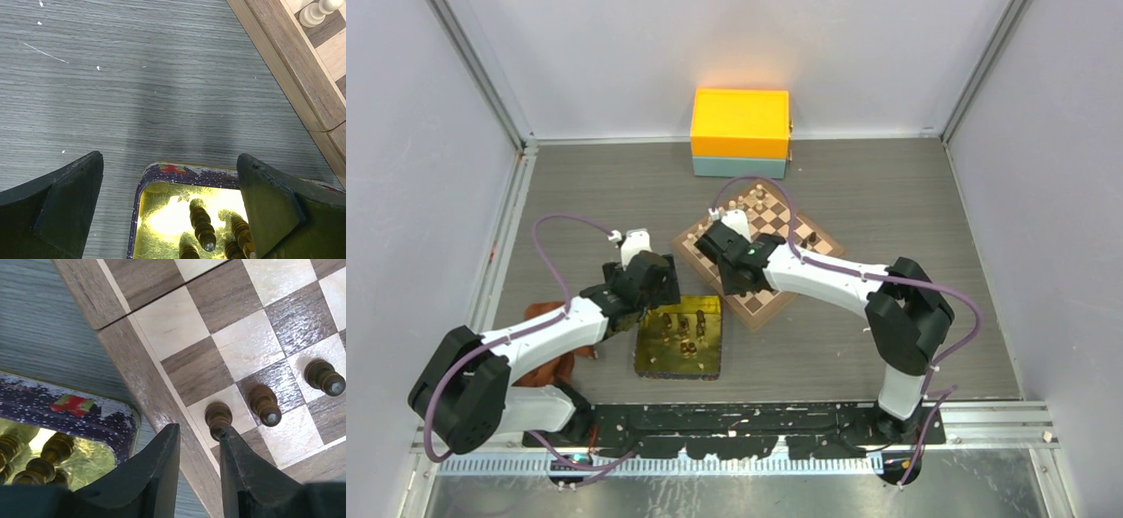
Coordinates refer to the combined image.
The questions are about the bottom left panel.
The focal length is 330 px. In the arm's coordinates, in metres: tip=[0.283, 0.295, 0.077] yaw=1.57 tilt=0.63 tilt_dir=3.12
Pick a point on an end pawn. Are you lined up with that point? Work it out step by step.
End pawn: at (218, 415)
Going straight down, the gripper lands at: (197, 407)
Error right in the picture: about 0.011 m
Error up in the picture: about -0.002 m
Picture right, in the arm's axes = (cos(yaw), sin(yaw)) = (cos(1.57), sin(1.57)) = (0.001, 1.000)
Picture up, in the arm's axes = (-sin(yaw), cos(yaw)) = (-1.000, 0.001)
Move = error right * picture right + error up * picture up = 0.011 * (0.001, 1.000) + (-0.002) * (-1.000, 0.001) = (0.002, 0.011) m
Target = tip + move = (0.283, 0.295) + (0.002, 0.011) = (0.285, 0.306) m
Length of the move = sqrt(0.002^2 + 0.011^2) = 0.011 m
Lined up (within 0.02 m)? 0.011 < 0.02, so yes
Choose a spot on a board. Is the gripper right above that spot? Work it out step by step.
Board: at (282, 280)
Going straight down, the gripper lands at: (197, 407)
Error right in the picture: about 0.043 m
Error up in the picture: about 0.067 m
Picture right, in the arm's axes = (cos(yaw), sin(yaw)) = (cos(1.57), sin(1.57)) = (0.001, 1.000)
Picture up, in the arm's axes = (-sin(yaw), cos(yaw)) = (-1.000, 0.001)
Move = error right * picture right + error up * picture up = 0.043 * (0.001, 1.000) + 0.067 * (-1.000, 0.001) = (-0.067, 0.043) m
Target = tip + move = (0.283, 0.295) + (-0.067, 0.043) = (0.216, 0.338) m
Length of the move = sqrt((-0.067)^2 + 0.043^2) = 0.080 m
Lined up (within 0.02 m)? 0.080 >= 0.02, so no
